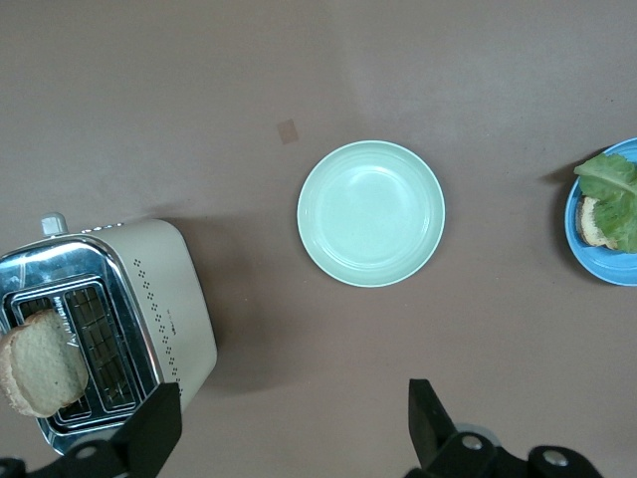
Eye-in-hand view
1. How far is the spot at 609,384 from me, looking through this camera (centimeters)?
About 56.9 cm
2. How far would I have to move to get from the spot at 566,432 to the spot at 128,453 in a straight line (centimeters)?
About 68.1 cm
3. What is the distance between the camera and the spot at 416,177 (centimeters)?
About 52.0 cm
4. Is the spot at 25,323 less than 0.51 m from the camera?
Yes
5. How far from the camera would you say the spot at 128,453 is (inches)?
About 4.4 in
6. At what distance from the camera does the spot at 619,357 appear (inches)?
About 22.1 in
